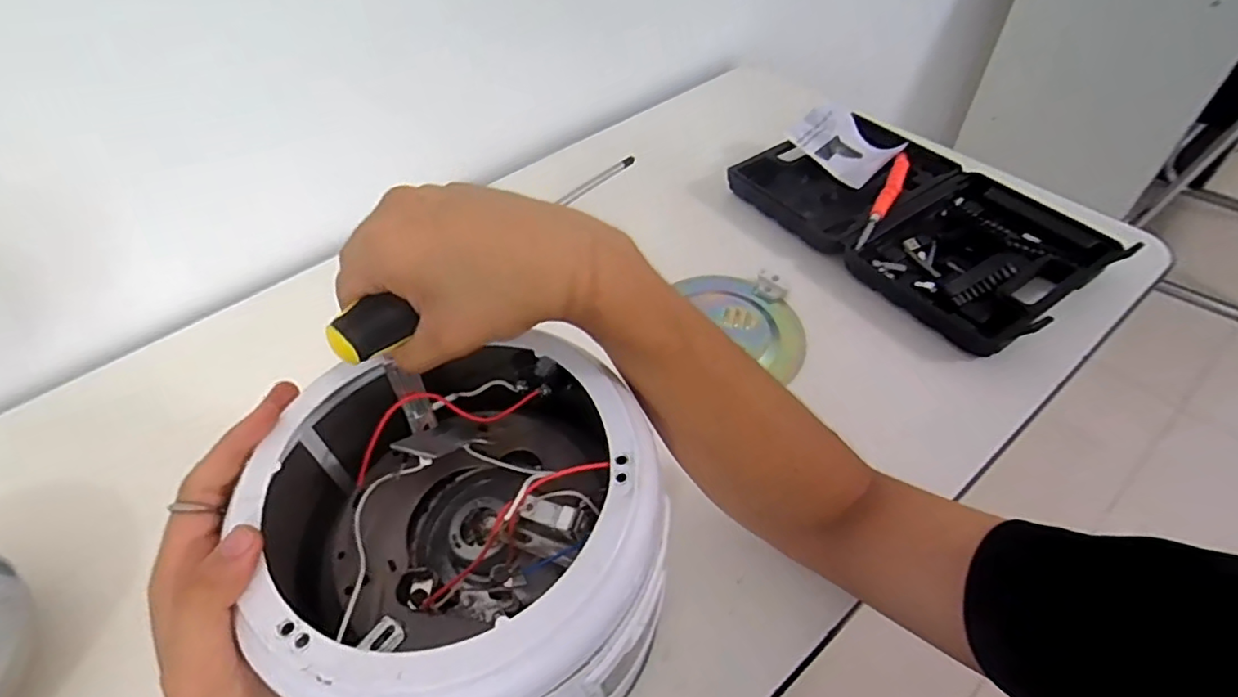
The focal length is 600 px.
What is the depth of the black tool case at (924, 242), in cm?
63.5
